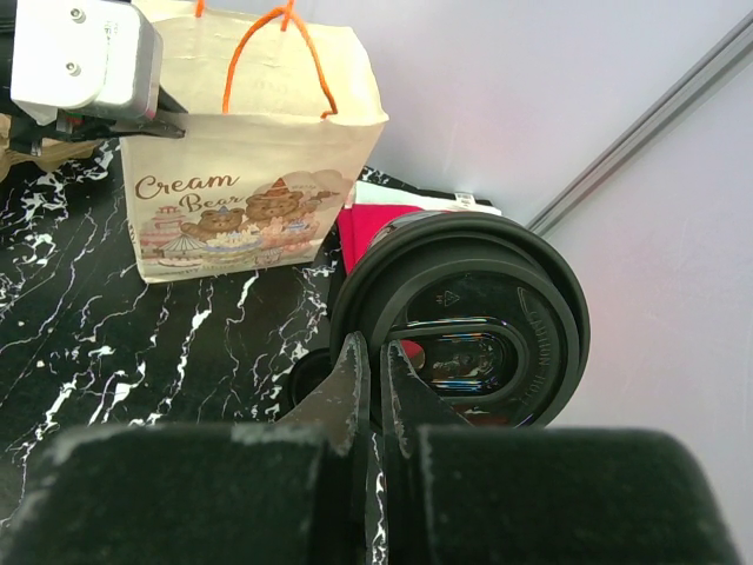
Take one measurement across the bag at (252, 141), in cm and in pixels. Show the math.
Real size ≈ 20.8 cm
Opposite edges: (121, 141), (375, 141)
Size in pixels = 375 − 121 = 254 px
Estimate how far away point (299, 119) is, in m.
0.37
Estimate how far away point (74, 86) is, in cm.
18.3
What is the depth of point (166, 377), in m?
0.49
